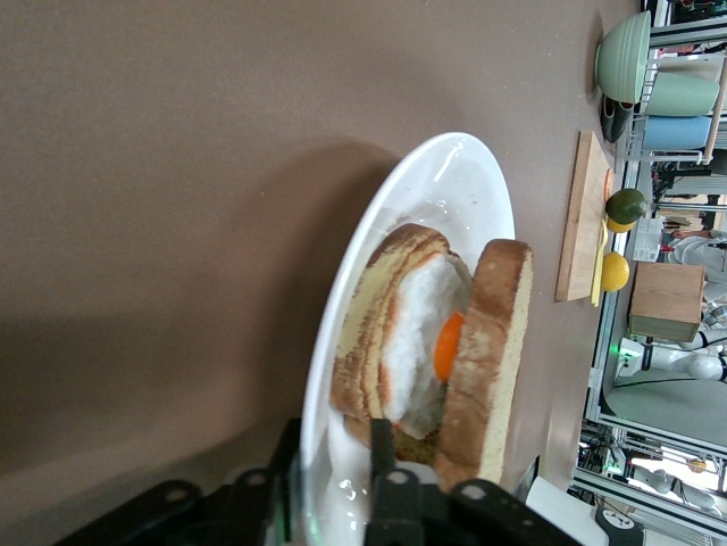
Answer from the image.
The range from the camera to pixel <674, 99> is 858mm.
The range from the camera to pixel <141, 278> is 123mm.
The range from the camera to pixel <306, 64> is 165mm.
The range from the camera to pixel <100, 71> is 108mm.
The range from the camera to pixel <295, 487> is 139mm.
The range from the camera to pixel <85, 165> is 108mm.
